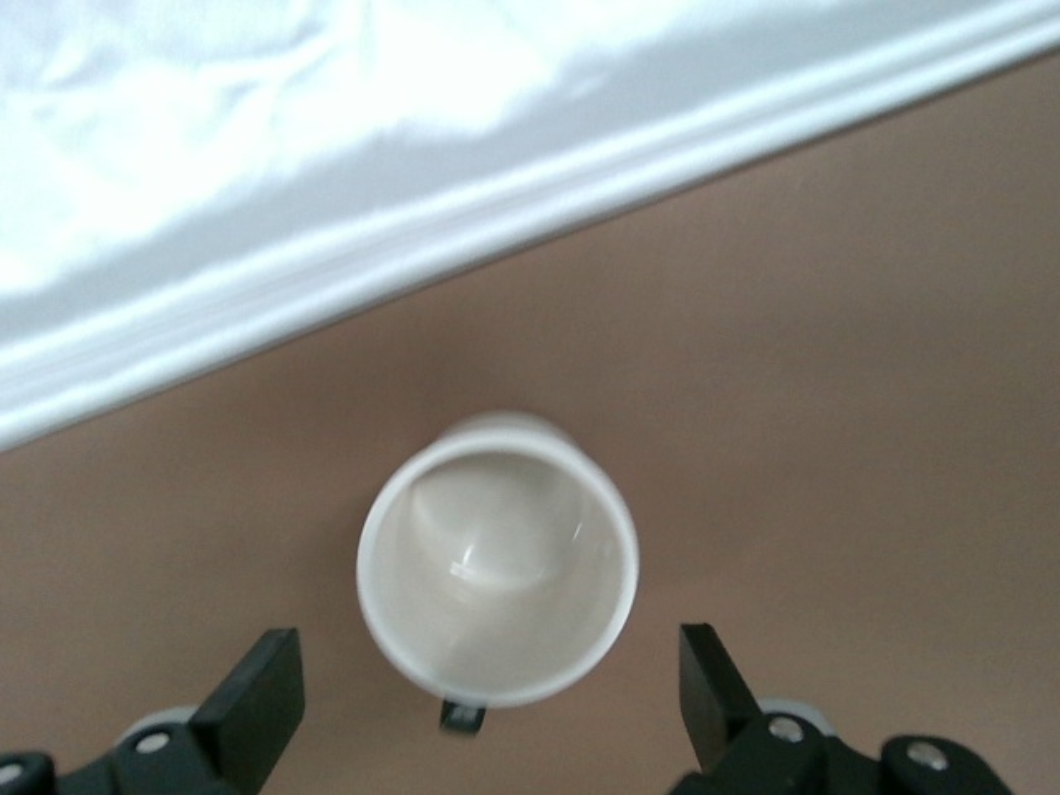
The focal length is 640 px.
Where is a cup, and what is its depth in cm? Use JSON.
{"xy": [499, 563], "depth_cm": 29.6}
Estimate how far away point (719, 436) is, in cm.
29.7
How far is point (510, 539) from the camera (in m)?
0.29
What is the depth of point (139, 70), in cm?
27.2
